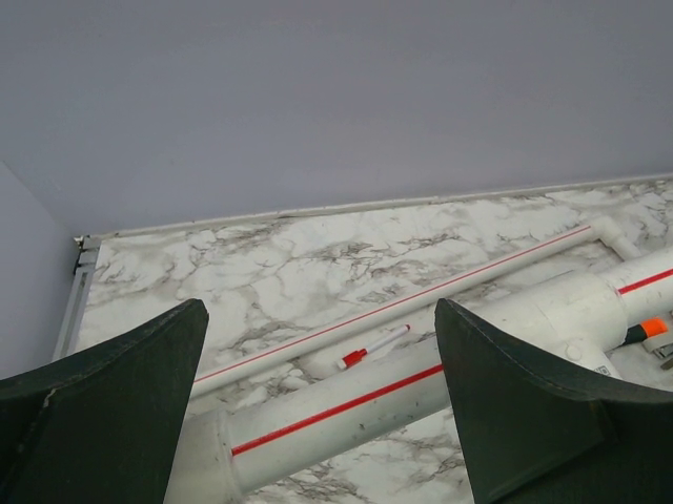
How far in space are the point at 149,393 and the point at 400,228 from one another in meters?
0.593

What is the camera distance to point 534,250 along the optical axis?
643 mm

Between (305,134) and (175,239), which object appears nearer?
(305,134)

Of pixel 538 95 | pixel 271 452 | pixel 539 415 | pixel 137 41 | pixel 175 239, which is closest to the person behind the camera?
pixel 539 415

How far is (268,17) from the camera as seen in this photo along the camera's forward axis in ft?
1.454

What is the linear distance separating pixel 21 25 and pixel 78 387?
514mm

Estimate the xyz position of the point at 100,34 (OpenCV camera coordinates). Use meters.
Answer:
(-0.257, -0.239, 0.436)

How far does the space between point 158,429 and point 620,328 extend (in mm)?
160

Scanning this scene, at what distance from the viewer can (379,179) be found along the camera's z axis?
0.667m

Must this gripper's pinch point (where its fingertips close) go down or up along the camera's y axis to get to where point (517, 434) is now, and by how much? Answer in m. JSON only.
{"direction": "down", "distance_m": 0.017}

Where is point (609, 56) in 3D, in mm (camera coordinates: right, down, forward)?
(352, -263, 532)

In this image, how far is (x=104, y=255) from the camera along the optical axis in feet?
2.132

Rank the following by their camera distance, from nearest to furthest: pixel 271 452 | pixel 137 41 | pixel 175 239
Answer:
pixel 271 452 < pixel 137 41 < pixel 175 239

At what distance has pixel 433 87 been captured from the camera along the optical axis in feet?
1.771

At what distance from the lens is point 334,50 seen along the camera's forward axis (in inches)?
19.02

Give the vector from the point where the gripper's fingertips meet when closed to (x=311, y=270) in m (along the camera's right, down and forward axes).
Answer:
(-0.036, 0.001, 0.480)

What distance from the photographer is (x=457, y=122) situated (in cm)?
59.1

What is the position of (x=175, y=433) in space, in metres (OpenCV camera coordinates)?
(-0.049, 0.052, 0.121)

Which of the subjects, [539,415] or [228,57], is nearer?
[539,415]

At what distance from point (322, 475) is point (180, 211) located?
0.452 metres

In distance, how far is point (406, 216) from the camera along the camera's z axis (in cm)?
68.7

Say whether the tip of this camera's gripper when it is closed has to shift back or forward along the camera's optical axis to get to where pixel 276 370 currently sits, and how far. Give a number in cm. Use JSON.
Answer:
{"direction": "forward", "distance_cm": 39.1}

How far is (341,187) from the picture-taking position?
673 millimetres

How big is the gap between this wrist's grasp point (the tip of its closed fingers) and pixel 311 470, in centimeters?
39.6

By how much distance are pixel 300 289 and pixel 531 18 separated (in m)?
0.452

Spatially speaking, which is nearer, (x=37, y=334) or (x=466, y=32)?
(x=466, y=32)

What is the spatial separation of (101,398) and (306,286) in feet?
1.736
